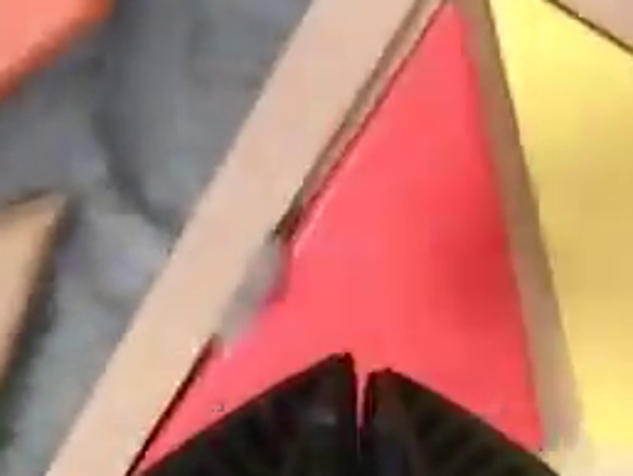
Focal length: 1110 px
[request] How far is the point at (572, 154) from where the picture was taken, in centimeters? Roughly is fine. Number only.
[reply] 13
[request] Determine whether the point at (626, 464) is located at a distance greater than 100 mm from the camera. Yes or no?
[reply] yes
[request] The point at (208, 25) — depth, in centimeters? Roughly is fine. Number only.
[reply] 14
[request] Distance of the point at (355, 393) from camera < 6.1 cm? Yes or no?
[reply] no
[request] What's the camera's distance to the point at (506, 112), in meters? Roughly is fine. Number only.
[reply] 0.14
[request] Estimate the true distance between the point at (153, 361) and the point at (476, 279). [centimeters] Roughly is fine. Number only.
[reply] 4
